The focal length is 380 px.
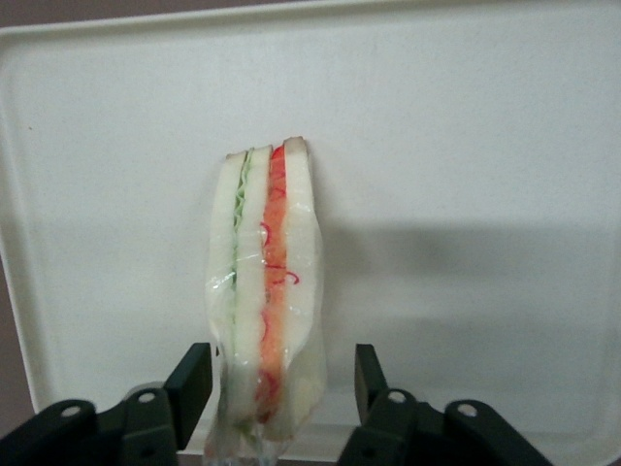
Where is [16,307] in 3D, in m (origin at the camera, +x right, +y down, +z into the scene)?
(-0.197, 0.046, 0.249)

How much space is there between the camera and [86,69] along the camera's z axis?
214 mm

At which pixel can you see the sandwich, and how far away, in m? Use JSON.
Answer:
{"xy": [267, 292], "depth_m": 0.159}

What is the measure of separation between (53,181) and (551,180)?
288 mm

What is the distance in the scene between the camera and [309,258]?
0.536 feet

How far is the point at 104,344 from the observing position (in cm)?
24.9

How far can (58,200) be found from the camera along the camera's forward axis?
232 mm

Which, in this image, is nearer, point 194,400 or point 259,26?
point 194,400

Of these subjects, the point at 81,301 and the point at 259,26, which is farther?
the point at 81,301

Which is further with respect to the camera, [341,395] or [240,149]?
[341,395]

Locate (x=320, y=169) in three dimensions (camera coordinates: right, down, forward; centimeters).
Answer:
(0.4, -3.8, 21.1)

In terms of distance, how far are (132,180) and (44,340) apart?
0.430 feet

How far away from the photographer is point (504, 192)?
0.203 m

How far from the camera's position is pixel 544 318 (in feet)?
0.703

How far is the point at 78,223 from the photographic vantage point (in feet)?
0.766

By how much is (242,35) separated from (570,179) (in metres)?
0.191

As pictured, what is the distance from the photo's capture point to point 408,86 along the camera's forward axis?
0.649 feet

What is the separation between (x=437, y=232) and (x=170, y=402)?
158 mm

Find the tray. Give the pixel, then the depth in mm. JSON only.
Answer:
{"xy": [466, 146], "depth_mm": 200}
